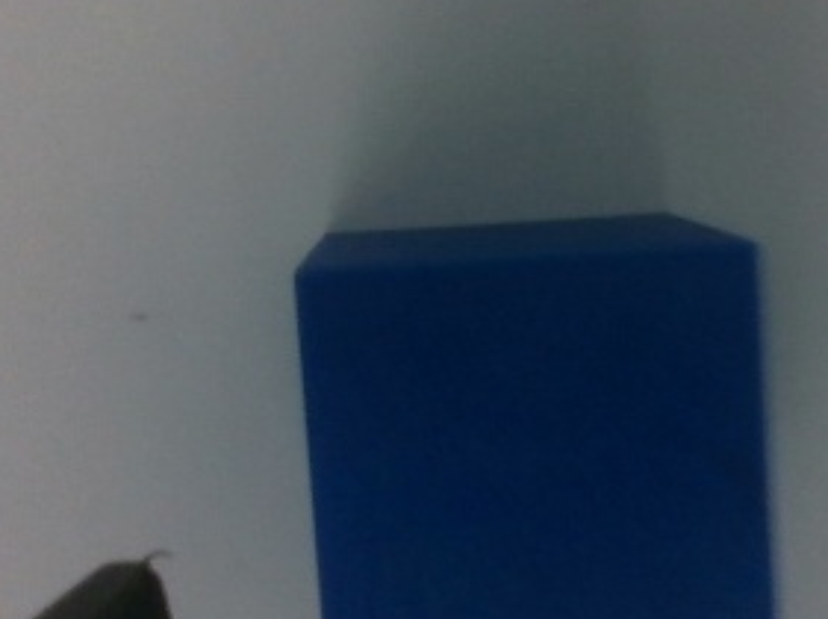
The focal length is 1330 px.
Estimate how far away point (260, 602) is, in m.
0.196
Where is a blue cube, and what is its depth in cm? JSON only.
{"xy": [537, 473], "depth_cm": 14.4}
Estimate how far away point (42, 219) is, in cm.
18.5
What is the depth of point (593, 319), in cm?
14.3
